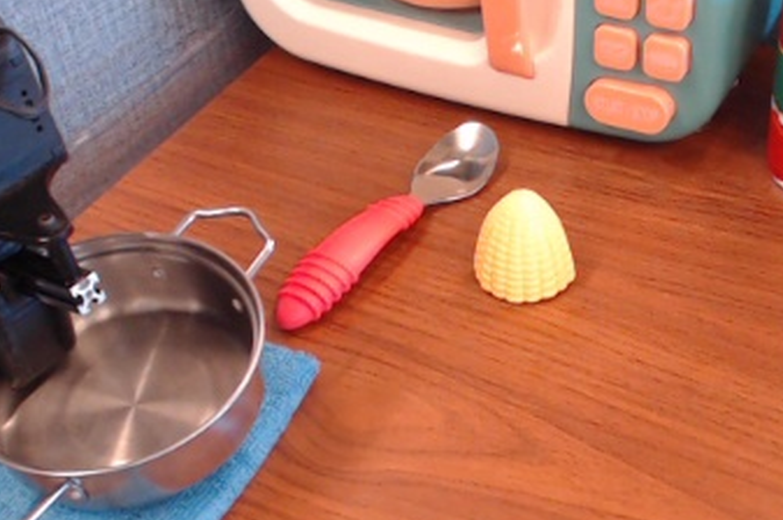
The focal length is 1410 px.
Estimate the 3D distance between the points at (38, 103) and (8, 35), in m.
0.022
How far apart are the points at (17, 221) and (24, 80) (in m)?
0.047
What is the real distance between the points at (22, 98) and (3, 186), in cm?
2.7
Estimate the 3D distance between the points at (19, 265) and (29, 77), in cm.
5.7
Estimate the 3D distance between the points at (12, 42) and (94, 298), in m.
0.080
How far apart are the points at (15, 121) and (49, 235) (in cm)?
4.7
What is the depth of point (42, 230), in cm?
41.0
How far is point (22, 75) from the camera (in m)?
0.429
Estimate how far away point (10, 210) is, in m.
0.423
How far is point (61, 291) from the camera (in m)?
0.425
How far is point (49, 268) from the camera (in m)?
0.429
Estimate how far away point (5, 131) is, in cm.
42.9
